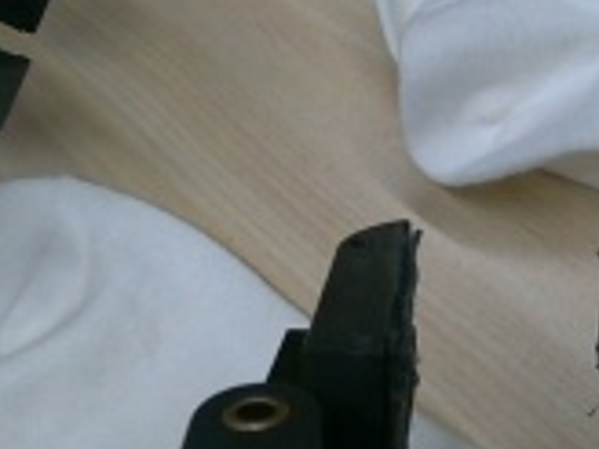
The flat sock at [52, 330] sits 18 cm from the camera.
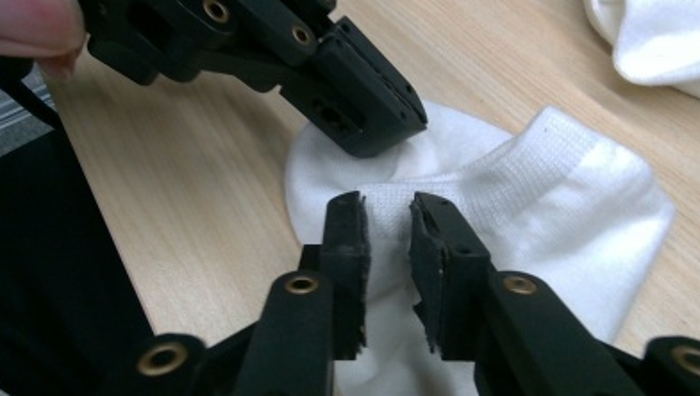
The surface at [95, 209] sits 22 cm from the camera.
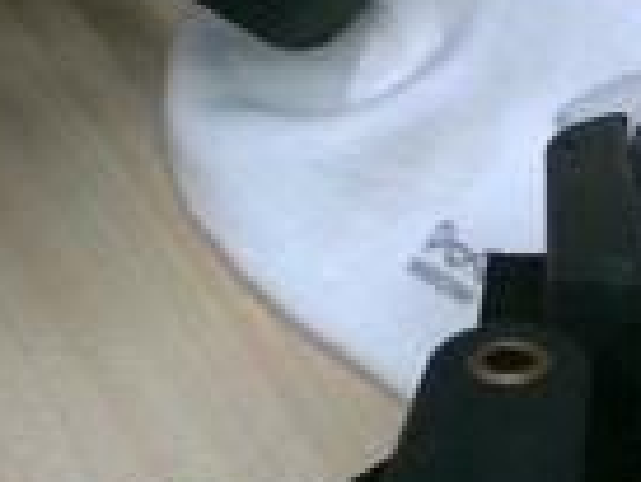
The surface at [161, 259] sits 18 cm from the camera.
